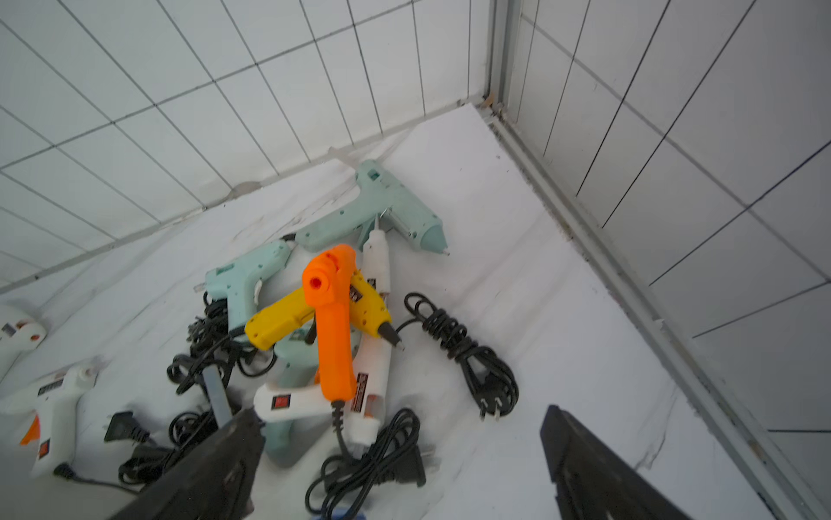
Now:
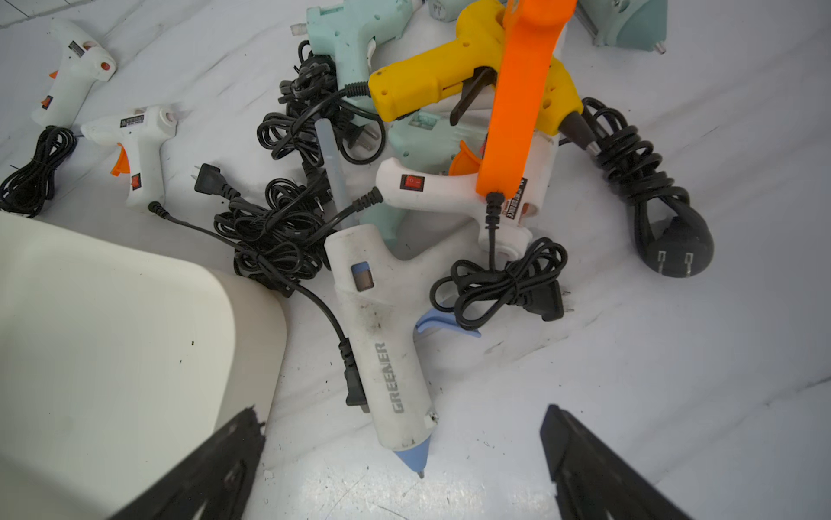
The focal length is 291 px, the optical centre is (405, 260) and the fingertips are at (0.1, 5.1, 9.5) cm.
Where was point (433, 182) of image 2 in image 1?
[297, 397]
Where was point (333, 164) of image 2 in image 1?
[217, 401]
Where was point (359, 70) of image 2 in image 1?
[244, 311]
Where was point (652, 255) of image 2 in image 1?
[479, 403]
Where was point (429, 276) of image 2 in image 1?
[305, 481]
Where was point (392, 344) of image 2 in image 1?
out of view
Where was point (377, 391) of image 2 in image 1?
out of view
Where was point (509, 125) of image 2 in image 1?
[329, 356]
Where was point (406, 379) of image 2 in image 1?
out of view
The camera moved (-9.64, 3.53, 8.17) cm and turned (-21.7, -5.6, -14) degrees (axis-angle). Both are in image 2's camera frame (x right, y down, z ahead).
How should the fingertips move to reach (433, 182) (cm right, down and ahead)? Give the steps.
In image 1: (297, 397)
Lens distortion: small
With the camera's turn undone = (297, 397) rotated by (21.7, 5.6, 14) degrees = (322, 254)
Shift in x = 322 - 433 = -111 px
Pixels from centre = 322 - 405 = -83 px
Depth = (focal length * move right - pixels from centre * move ahead) / shift = (291 * (-9.64) - (-83) * 8.17) / (-111) = (-2805.24 - (-678.11)) / (-111) = -2127.13 / (-111) = 19.2 cm
Right of the camera ~ 1.8 cm
Down from the camera ~ -4.8 cm
Offset = (right, down, depth) - fingertips = (1.8, -4.8, 19.2) - (0.1, 5.1, 9.5) = (1.7, -9.9, 9.7) cm
Between the fingers? no
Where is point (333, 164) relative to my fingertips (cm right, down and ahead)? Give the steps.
In image 1: (217, 401)
Lens distortion: small
With the camera's turn undone = (217, 401) rotated by (21.7, 5.6, 14) degrees = (254, 239)
Shift in x = 254 - 333 = -79 px
Pixels from centre = 254 - 405 = -151 px
Depth = (focal length * move right - pixels from centre * move ahead) / shift = (291 * (-9.64) - (-151) * 8.17) / (-79) = (-2805.24 - (-1233.67)) / (-79) = -1571.57 / (-79) = 19.9 cm
Right of the camera ~ -5.0 cm
Down from the camera ~ -6.1 cm
Offset = (right, down, depth) - fingertips = (-5.0, -6.1, 19.9) - (0.1, 5.1, 9.5) = (-5.1, -11.2, 10.4) cm
Between the fingers? no
